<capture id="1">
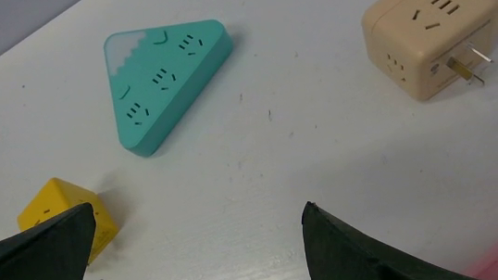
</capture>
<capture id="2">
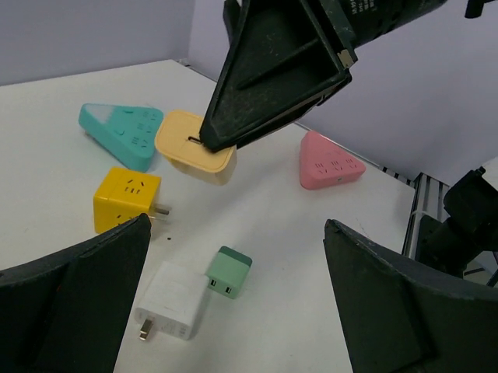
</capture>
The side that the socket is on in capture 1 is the left.
